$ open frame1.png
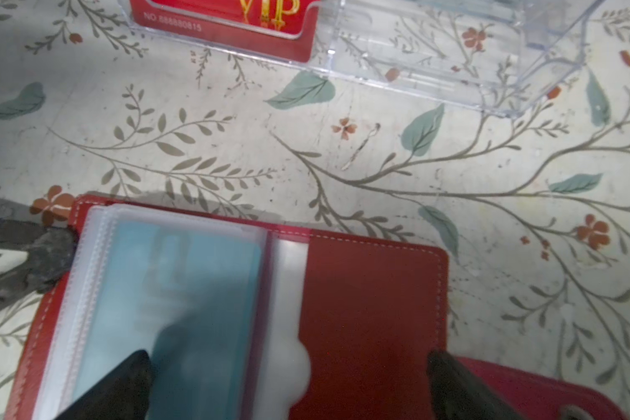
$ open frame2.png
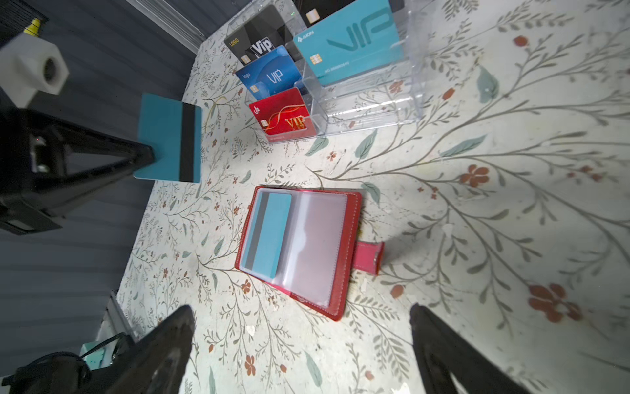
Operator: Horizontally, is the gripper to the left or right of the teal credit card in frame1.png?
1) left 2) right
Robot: 2
